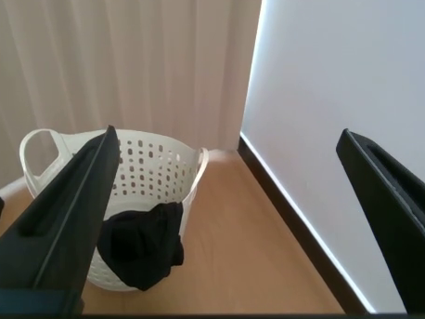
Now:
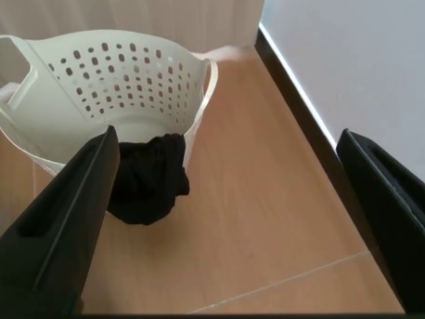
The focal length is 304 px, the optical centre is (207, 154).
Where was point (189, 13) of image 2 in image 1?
[185, 123]
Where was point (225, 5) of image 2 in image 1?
[213, 117]
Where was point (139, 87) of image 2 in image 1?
[142, 177]
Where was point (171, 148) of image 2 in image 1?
[171, 211]
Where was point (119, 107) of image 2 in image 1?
[122, 194]
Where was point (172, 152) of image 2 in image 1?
[172, 214]
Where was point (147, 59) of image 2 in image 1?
[150, 153]
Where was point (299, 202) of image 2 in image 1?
[283, 280]
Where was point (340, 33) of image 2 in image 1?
[301, 135]
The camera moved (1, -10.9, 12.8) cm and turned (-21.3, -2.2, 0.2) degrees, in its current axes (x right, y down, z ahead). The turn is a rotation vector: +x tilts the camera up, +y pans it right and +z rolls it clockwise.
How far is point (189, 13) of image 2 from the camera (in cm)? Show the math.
Same point in image 1: (185, 123)
Lens distortion: small
Without the rotation = (185, 123) rotated by (21.3, 2.2, -0.2) degrees = (195, -1)
Shift in y = -1 - 13 = -14 px
Pixels from centre = -1 - 154 = -155 px
Depth = (focal length * move down - pixels from centre * move ahead) / shift = (304 * (-10.9) - (-155) * 12.8) / (-14) = (-3313.6 - (-1984)) / (-14) = -1329.6 / (-14) = 95.0 cm
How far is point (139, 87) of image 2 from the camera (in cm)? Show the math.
Same point in image 1: (142, 177)
Lens distortion: small
Without the rotation = (142, 177) rotated by (21.3, 2.2, -0.2) degrees = (152, 62)
Shift in y = 62 - 87 = -25 px
Pixels from centre = 62 - 154 = -92 px
Depth = (focal length * move down - pixels from centre * move ahead) / shift = (304 * (-10.9) - (-92) * 12.8) / (-25) = (-3313.6 - (-1177.6)) / (-25) = -2136 / (-25) = 85.4 cm
